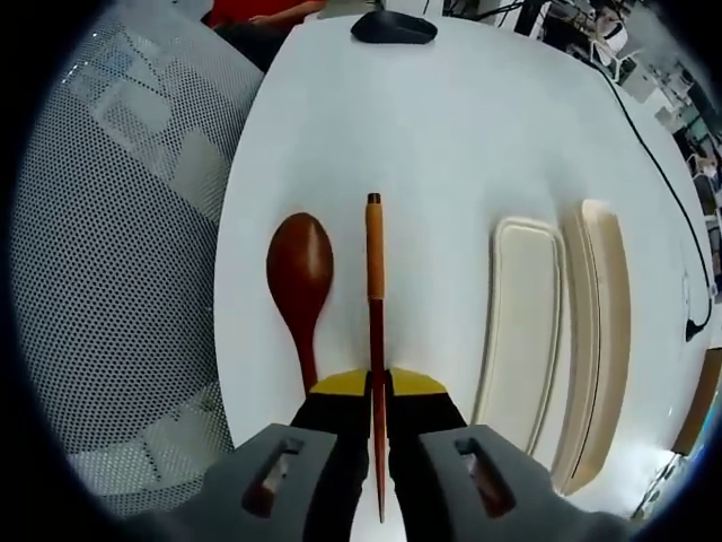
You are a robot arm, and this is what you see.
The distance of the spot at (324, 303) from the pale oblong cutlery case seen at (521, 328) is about 5 in.
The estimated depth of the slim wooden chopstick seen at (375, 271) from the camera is 5 in.
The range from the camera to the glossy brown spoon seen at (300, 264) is 5 in.
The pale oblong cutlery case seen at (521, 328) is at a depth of 5 in.
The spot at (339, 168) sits 6 in from the camera.
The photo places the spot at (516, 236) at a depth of 5 in.
